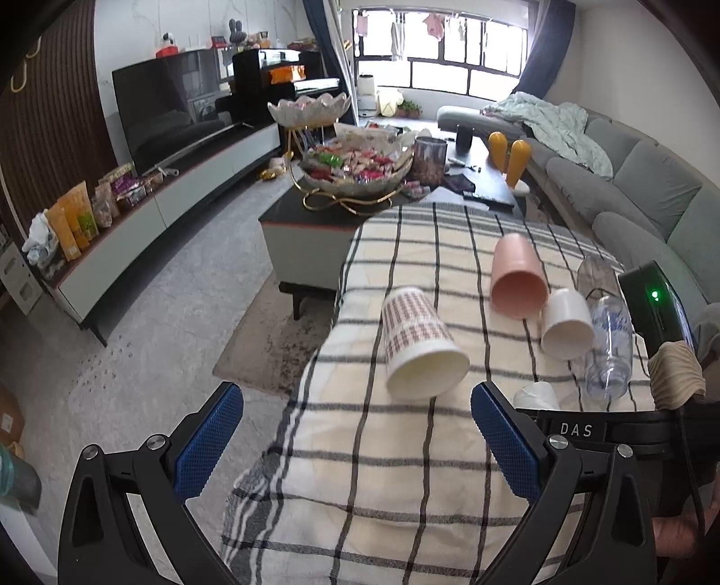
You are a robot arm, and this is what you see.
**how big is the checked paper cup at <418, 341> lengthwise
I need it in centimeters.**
10.6 cm

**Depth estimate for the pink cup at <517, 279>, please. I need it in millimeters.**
281 mm

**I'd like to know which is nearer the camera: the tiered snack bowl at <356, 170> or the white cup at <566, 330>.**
The white cup

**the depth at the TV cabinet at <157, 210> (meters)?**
1.033 m

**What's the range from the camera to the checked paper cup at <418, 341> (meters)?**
0.209 m

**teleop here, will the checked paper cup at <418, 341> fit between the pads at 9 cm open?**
Yes

